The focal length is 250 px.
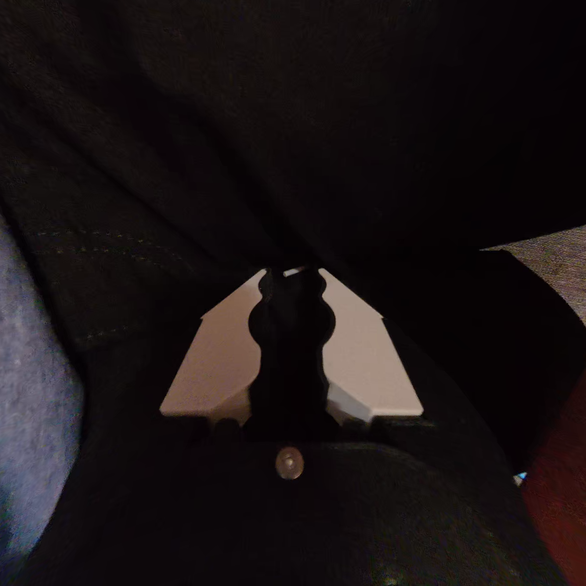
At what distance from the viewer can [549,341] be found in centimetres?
9.9

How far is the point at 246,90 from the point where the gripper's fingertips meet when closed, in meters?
0.095

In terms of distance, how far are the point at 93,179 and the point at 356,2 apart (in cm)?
8.7

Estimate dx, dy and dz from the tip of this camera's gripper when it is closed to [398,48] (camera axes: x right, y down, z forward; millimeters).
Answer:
(27, -50, -88)

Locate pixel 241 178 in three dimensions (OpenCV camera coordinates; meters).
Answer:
(-0.018, -0.040, 0.085)

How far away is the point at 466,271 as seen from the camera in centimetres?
15.2

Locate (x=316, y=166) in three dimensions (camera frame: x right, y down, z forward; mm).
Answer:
(8, -44, 85)

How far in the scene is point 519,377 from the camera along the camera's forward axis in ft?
0.365

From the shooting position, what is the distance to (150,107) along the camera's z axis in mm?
69

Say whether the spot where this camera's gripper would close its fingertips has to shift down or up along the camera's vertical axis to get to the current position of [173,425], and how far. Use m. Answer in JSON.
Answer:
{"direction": "down", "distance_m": 0.047}

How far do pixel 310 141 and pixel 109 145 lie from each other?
0.060 meters

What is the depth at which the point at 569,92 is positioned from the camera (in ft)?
0.246

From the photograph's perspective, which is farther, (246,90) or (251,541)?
(246,90)

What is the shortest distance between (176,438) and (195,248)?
0.070 meters

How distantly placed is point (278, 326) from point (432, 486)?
0.090m

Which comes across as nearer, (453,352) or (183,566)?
(183,566)

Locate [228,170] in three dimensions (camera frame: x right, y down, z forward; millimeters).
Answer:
(-22, -41, 83)

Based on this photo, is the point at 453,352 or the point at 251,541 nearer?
the point at 251,541

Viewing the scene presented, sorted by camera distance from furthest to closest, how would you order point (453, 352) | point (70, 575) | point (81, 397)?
point (453, 352) > point (81, 397) > point (70, 575)

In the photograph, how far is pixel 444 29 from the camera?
0.205 feet

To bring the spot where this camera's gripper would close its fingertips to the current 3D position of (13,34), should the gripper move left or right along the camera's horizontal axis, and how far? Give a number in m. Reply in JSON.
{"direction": "left", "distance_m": 0.066}

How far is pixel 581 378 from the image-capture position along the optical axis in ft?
0.224

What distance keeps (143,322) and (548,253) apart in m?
0.595

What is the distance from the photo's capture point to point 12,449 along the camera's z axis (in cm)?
7.3

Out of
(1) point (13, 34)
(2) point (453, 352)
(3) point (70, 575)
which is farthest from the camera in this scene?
(2) point (453, 352)

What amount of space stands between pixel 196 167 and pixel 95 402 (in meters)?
0.087

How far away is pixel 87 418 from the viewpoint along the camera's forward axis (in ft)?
0.278
